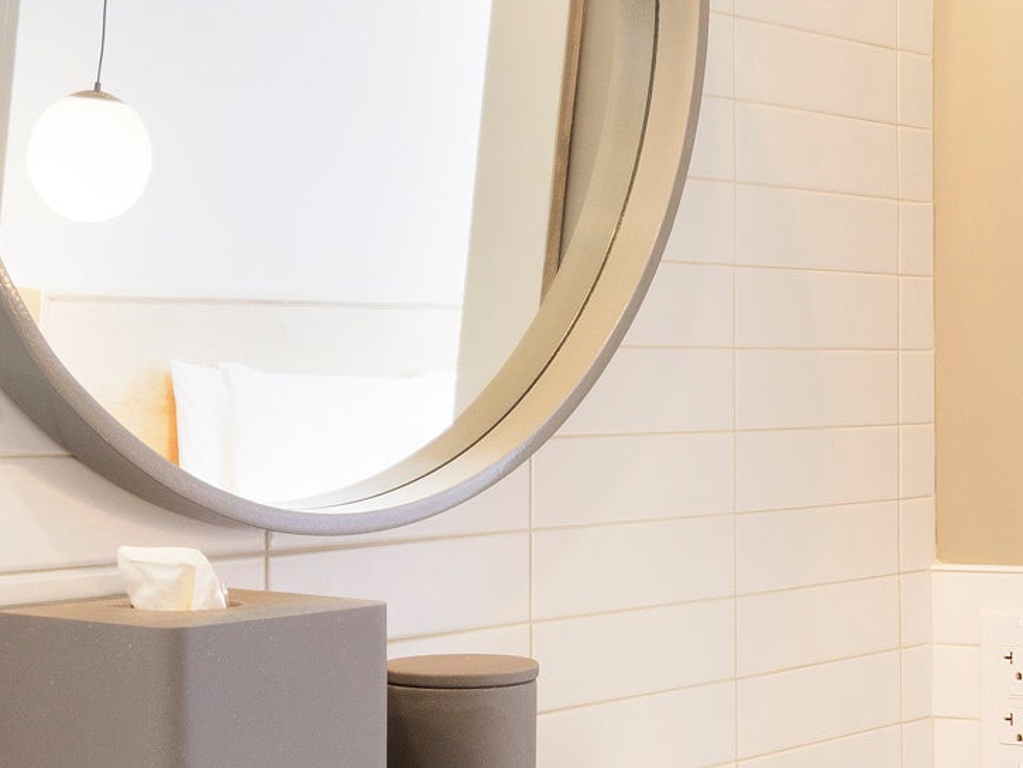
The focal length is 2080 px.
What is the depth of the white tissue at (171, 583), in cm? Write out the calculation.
Edges: (124, 582), (222, 582)
Actual size ≈ 4.1 cm
Size in pixels = 222 - 124 = 98 px
Depth = focal length · actual size / size in pixels = 2080 · 4.1 / 98 = 87.0 cm
